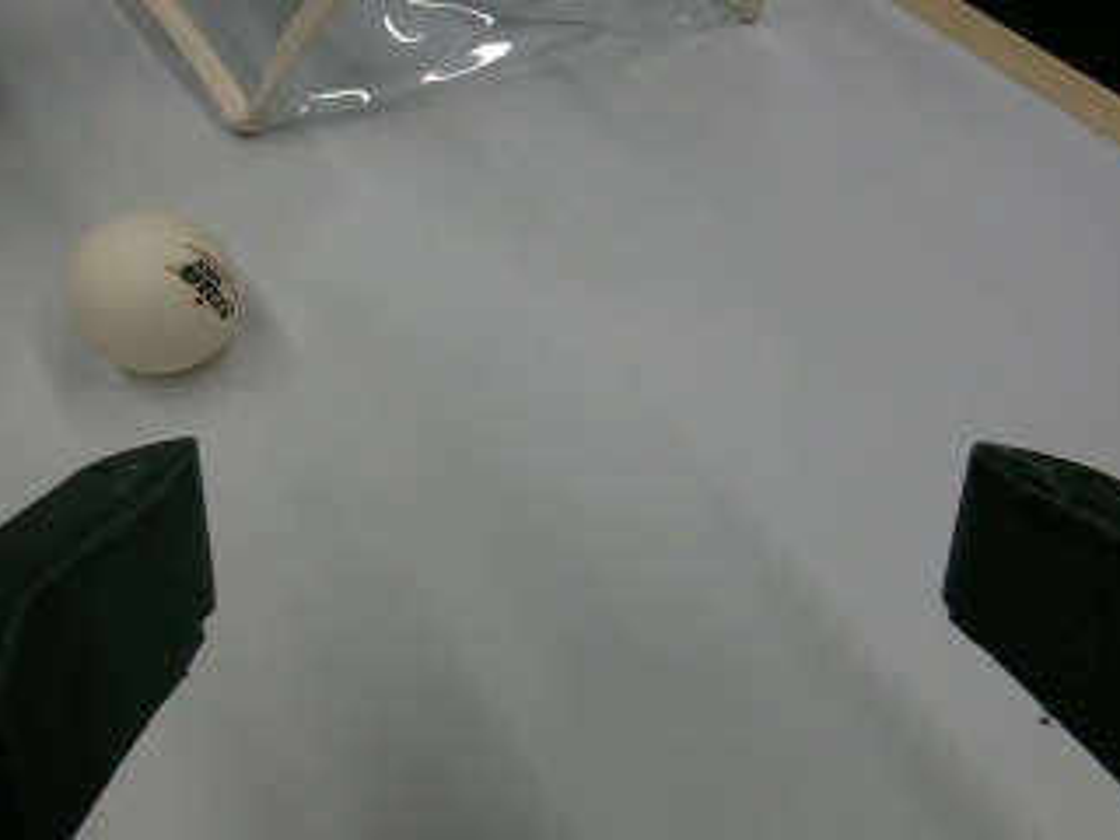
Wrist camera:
Depth to the ball, please. Tell me briefly.
=> The ball sits 17.2 cm from the camera.
How wide must the gripper open to fit around the ball? Tell me briefly.
=> The physical width of the ball comes out to 3.5 cm.
